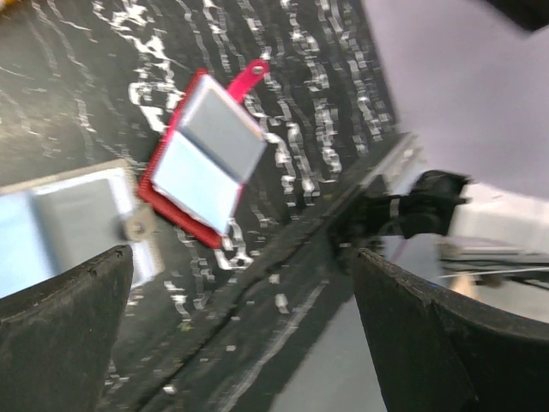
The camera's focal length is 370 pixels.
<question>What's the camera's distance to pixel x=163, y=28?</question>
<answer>354 mm</answer>
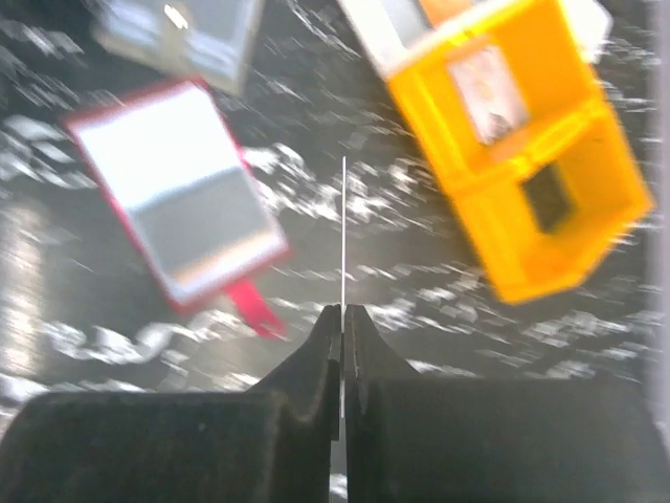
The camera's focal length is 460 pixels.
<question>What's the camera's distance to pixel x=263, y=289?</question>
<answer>377 mm</answer>
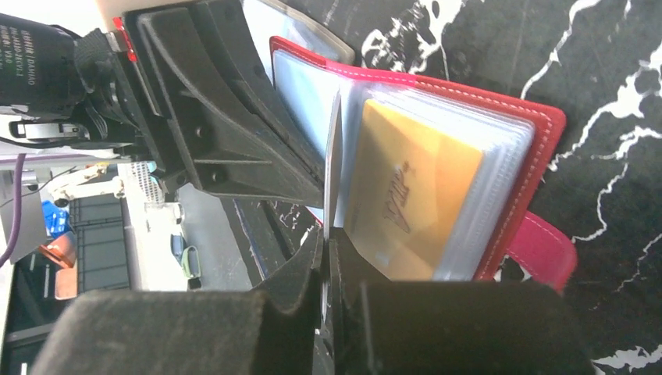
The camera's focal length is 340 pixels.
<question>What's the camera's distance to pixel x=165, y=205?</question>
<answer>994 mm</answer>
